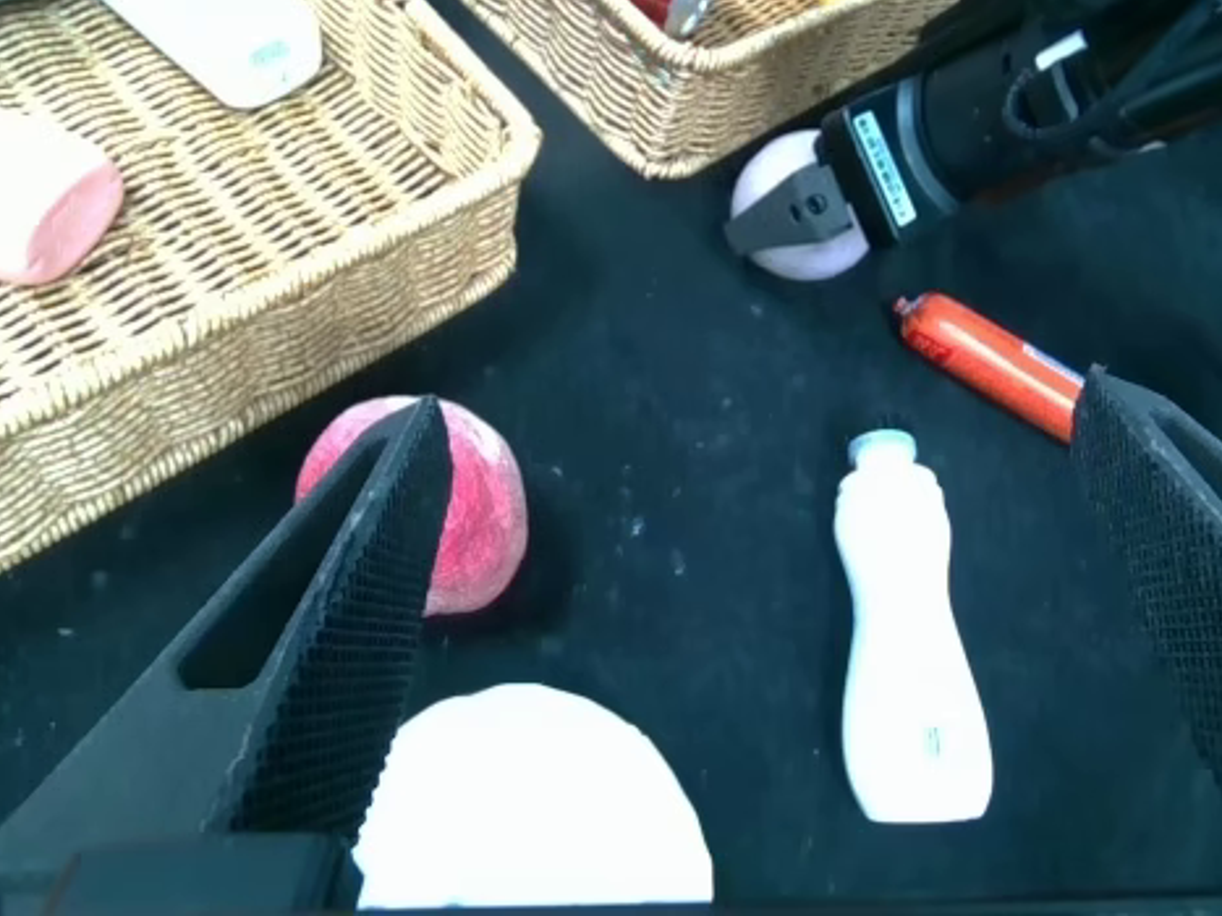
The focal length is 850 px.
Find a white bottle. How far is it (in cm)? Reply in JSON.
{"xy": [914, 723], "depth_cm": 26.7}
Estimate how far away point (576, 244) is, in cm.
36.2
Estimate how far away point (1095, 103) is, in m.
0.252
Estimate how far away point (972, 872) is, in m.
0.281
